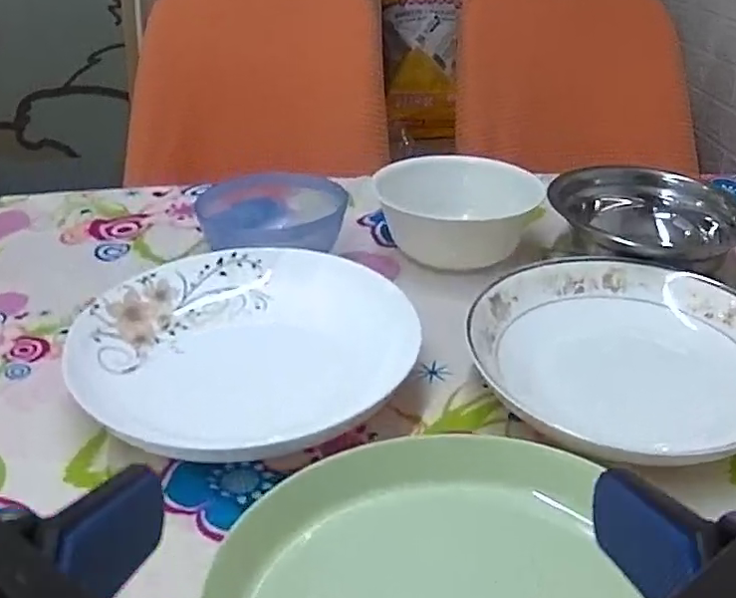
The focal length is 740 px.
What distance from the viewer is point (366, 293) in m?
0.401

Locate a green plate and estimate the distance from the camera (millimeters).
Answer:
(430, 571), 266 millimeters

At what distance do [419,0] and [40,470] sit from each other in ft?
3.906

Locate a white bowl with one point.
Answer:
(459, 212)

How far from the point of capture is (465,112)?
3.303 ft

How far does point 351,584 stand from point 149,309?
211mm

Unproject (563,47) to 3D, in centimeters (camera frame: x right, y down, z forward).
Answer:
(28.1, -36.5, 100.8)

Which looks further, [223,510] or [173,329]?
[173,329]

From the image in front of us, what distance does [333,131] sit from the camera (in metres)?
0.970

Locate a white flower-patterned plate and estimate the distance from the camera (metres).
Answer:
[239,351], 0.396 metres

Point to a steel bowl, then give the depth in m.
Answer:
(650,217), 0.494 m

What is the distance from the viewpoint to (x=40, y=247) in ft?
1.692

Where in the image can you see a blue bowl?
(268, 212)

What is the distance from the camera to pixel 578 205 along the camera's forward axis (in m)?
0.497

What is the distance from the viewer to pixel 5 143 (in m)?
1.525

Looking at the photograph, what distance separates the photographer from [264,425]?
340 mm

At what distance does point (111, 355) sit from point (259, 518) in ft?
0.487

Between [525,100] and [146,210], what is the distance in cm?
63.5

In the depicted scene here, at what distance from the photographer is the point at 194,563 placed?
27.0cm

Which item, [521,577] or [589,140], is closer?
[521,577]

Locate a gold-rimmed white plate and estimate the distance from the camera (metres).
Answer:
(631, 361), 0.385 metres

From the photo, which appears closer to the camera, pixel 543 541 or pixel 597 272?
pixel 543 541

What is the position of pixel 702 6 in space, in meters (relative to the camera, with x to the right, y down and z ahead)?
(0.609, -0.536, 1.186)
